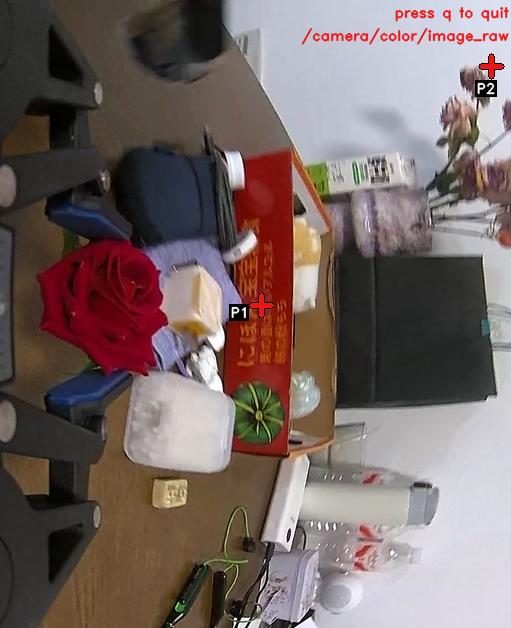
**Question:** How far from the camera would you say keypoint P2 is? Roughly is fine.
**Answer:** 80cm, roughly.

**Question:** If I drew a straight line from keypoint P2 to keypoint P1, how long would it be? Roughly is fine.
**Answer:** Roughly 102cm.

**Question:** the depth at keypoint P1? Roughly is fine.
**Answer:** The camera is 39cm from keypoint P1.

